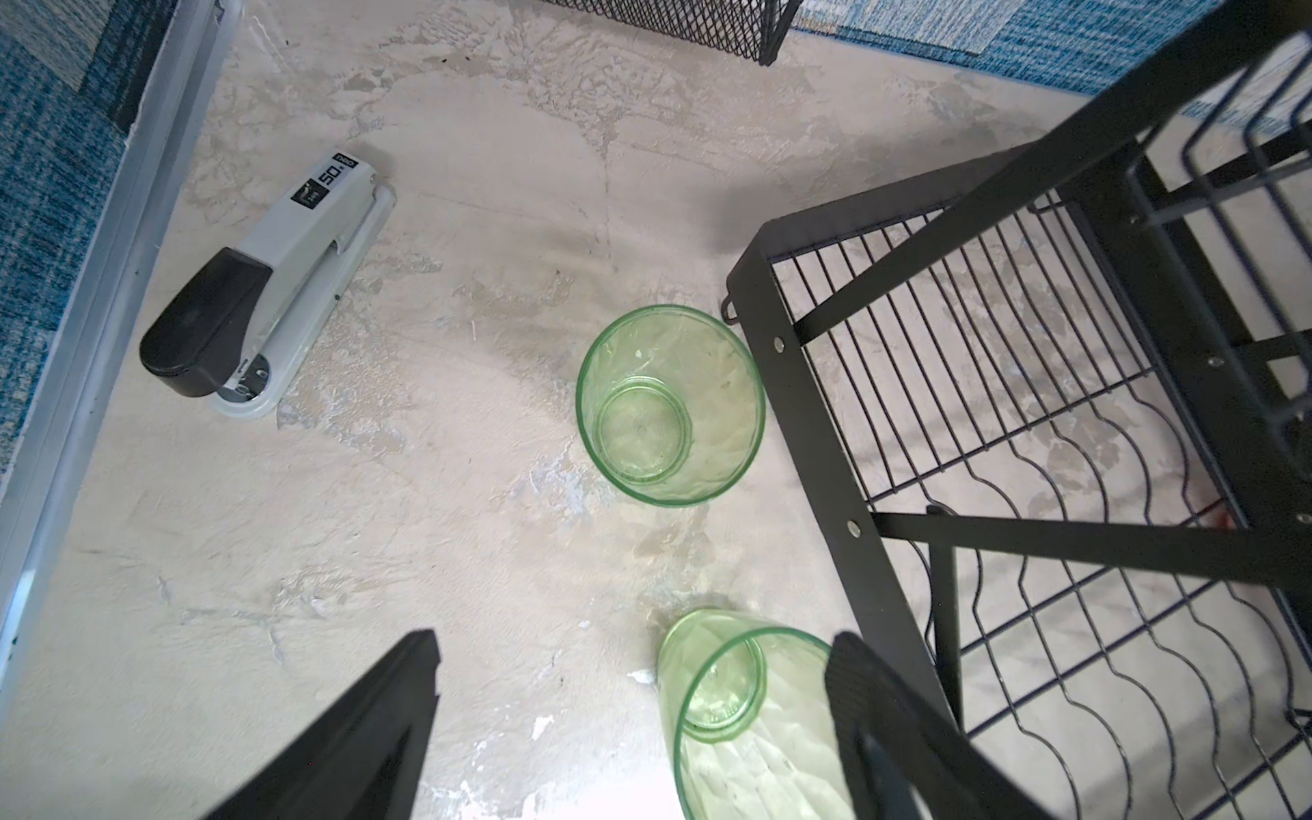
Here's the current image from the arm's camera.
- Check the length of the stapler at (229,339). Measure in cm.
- 14.5 centimetres
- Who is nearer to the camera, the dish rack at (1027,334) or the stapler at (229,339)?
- the stapler
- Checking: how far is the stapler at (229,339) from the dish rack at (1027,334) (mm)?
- 476 millimetres
